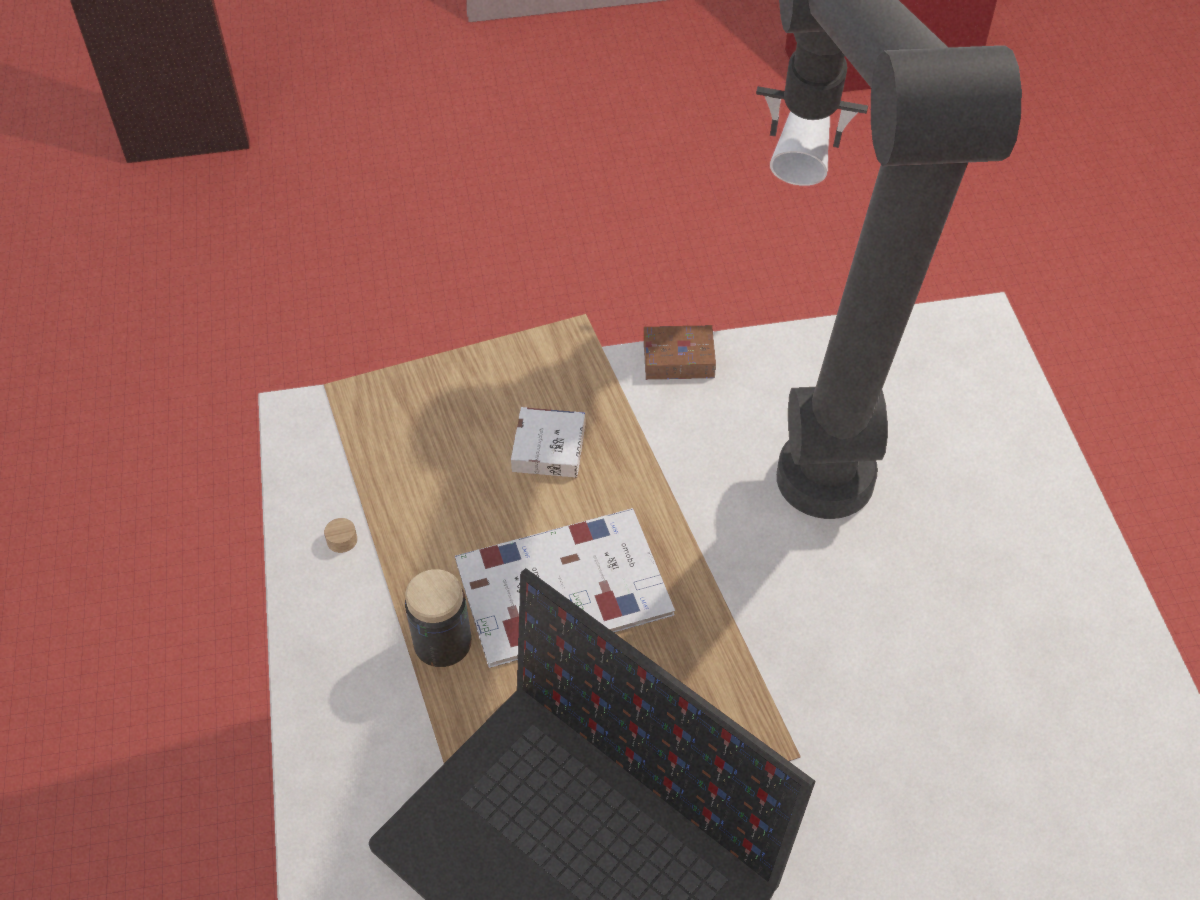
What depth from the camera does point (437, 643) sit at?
1527mm

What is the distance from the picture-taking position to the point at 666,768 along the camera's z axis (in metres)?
1.413

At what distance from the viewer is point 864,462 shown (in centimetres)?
170.6

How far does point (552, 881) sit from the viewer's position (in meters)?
1.414

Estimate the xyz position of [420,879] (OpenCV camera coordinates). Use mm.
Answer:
(-180, 430, 1416)

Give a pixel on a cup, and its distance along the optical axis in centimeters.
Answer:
[802, 151], 170.8 centimeters

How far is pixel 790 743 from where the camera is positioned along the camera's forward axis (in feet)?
4.978

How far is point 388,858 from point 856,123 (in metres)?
2.354

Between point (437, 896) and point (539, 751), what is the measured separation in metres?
0.184

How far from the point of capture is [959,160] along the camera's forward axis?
114.8 cm

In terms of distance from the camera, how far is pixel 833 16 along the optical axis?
4.464 feet

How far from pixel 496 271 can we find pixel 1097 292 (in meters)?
1.265

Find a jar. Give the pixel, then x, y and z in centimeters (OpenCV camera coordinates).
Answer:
(438,618), at (-17.0, 17.8, 149.2)

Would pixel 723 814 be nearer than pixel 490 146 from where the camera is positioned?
Yes

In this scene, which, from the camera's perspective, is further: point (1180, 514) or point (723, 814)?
point (1180, 514)

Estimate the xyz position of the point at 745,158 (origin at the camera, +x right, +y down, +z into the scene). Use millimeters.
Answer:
(332, -665, 3228)

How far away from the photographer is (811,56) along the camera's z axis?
1.566 meters

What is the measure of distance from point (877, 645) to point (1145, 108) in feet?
7.342

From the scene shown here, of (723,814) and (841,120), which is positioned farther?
(841,120)
